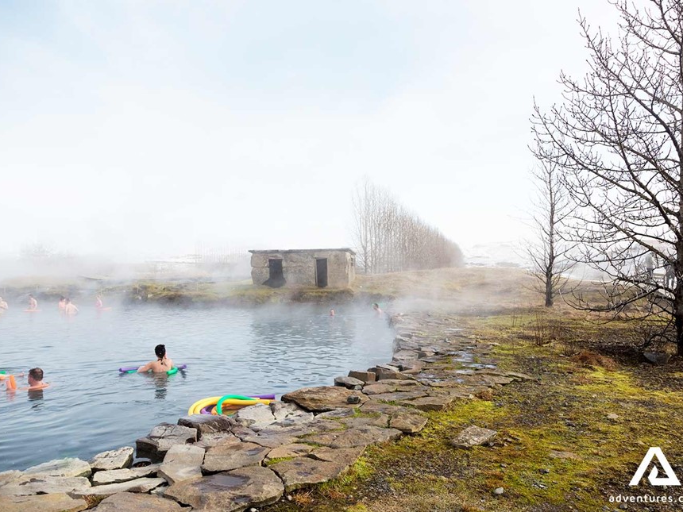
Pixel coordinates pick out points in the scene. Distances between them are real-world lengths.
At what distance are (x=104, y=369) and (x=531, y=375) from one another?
10.4 meters

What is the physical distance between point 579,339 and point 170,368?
1003 cm

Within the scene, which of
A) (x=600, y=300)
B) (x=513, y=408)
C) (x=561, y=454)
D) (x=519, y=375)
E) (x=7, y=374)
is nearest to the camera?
(x=561, y=454)

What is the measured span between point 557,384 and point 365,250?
3877 centimetres

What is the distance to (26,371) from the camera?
11.4m

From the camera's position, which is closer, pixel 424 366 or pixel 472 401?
pixel 472 401

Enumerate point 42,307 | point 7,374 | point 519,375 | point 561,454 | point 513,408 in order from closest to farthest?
point 561,454 < point 513,408 < point 519,375 < point 7,374 < point 42,307

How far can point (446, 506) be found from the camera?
121 inches

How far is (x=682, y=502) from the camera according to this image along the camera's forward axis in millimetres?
3088

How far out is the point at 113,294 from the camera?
29981 mm

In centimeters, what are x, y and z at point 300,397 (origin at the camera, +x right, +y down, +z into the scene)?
(-61, 211, 647)

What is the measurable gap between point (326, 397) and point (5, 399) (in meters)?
7.21

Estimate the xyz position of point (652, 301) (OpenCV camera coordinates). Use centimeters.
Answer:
(542, 79, 765)

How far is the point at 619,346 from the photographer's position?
366 inches

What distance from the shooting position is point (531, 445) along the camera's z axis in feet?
13.7

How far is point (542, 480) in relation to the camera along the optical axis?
3452 millimetres

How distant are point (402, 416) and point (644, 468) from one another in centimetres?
237

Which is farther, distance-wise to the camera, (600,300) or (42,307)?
(42,307)

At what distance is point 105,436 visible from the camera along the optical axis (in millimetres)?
6725

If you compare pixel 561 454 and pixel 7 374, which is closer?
pixel 561 454

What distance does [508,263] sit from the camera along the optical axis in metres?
65.6

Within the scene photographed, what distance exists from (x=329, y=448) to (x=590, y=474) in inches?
88.0

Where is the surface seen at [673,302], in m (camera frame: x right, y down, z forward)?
(5.98, 0.83, 7.92)
